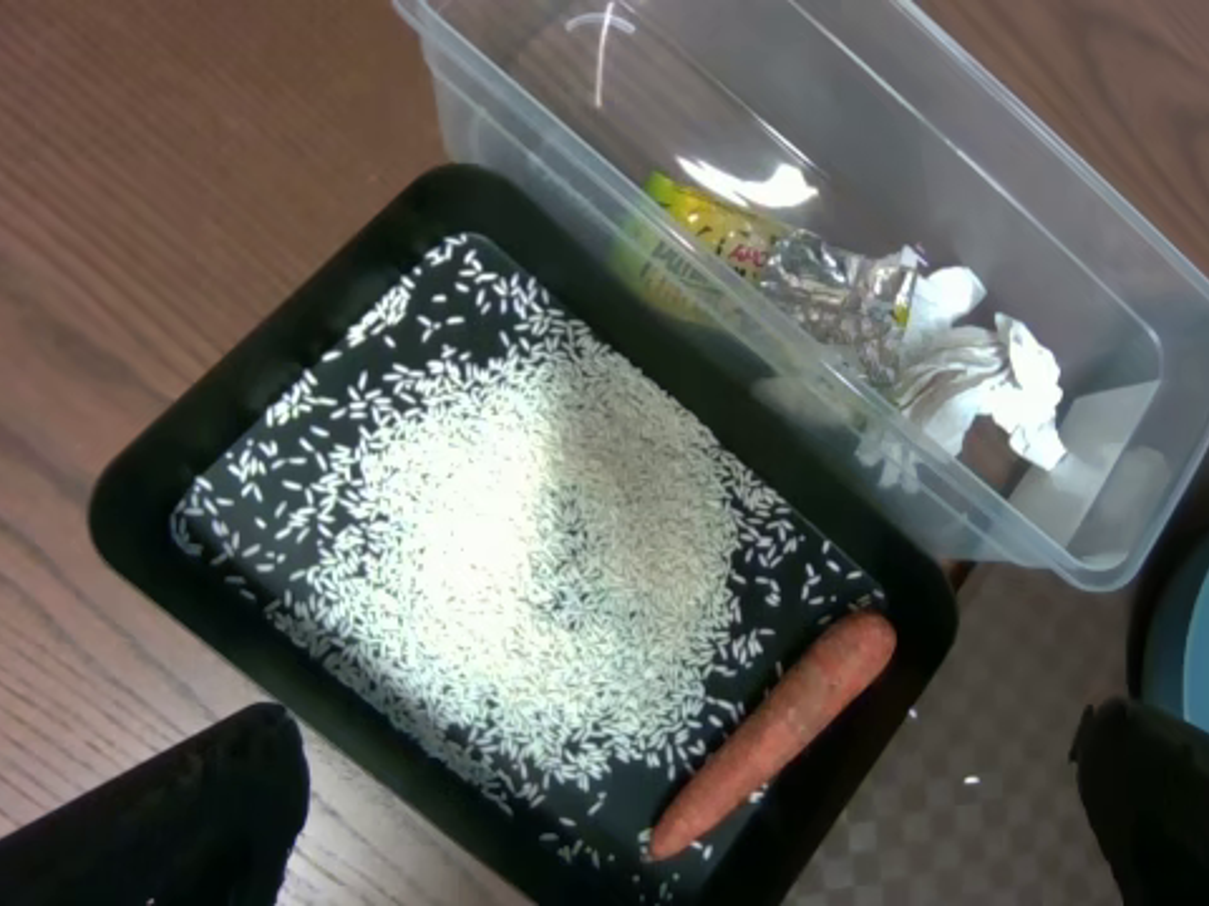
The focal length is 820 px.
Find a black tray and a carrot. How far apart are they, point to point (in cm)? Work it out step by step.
Black tray: pixel (459, 200), depth ≈ 32.0 cm
Carrot: pixel (840, 668), depth ≈ 32.1 cm
Offset in the image plane ≈ 23.7 cm
Depth offset = 32.1 − 32.0 = 0.1 cm
Distance = √(offset in the image plane² + depth offset²) = √(23.7² + 0.1²) = 23.7 cm
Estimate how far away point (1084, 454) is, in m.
0.350
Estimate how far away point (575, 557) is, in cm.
32.7
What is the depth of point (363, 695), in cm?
30.1
